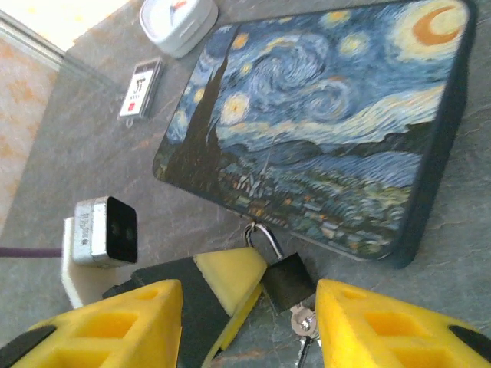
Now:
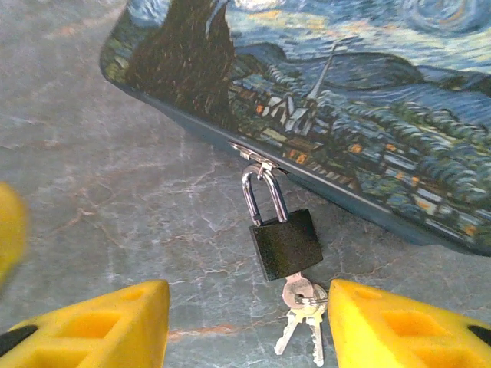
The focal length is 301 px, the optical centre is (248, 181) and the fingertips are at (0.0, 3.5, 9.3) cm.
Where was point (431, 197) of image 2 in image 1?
[331, 227]
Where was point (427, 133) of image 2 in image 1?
[326, 186]
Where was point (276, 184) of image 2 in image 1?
[272, 235]
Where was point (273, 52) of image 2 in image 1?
[241, 149]
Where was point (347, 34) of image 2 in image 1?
[280, 131]
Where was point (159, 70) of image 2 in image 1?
[183, 169]
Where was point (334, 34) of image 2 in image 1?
[273, 132]
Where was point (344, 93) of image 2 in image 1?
[280, 168]
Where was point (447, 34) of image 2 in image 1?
[334, 122]
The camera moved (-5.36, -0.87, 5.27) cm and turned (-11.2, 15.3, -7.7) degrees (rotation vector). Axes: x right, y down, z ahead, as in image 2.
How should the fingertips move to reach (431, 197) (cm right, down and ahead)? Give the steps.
In image 1: (331, 227)
Lens distortion: small
Without the rotation = (331, 227) rotated by (11.2, -15.3, 7.7) degrees = (245, 172)
Disparity in x = 245 - 431 = -186 px
Pixels from centre = 245 - 248 = -3 px
Depth = (focal length · move right - pixels from centre · move ahead) / disparity = (301 · (-5.36) - (-3) · 5.27) / (-186) = (-1613.36 - (-15.81)) / (-186) = -1597.55 / (-186) = 8.6 cm
Right of the camera = (x - centre x) · depth / focal length = (431 - 248) · 8.6 / 301 = 5.2 cm
Down from the camera = (y - centre y) · depth / focal length = (197 - 181) · 8.6 / 301 = 0.5 cm
From the fingertips = (right, down, depth) - fingertips = (5.2, 0.5, 8.6) - (0.0, 3.5, 9.3) = (5.2, -3.0, -0.7) cm
Between the fingers? no
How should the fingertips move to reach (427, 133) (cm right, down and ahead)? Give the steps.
In image 1: (326, 186)
Lens distortion: small
Without the rotation = (326, 186) rotated by (11.2, -15.3, 7.7) degrees = (247, 132)
Disparity in x = 247 - 427 = -180 px
Pixels from centre = 247 - 248 = -1 px
Depth = (focal length · move right - pixels from centre · move ahead) / disparity = (301 · (-5.36) - (-1) · 5.27) / (-180) = (-1613.36 - (-5.27)) / (-180) = -1608.09 / (-180) = 8.9 cm
Right of the camera = (x - centre x) · depth / focal length = (427 - 248) · 8.9 / 301 = 5.3 cm
Down from the camera = (y - centre y) · depth / focal length = (133 - 181) · 8.9 / 301 = -1.4 cm
From the fingertips = (right, down, depth) - fingertips = (5.3, -1.4, 8.9) - (0.0, 3.5, 9.3) = (5.3, -4.9, -0.4) cm
Between the fingers? no
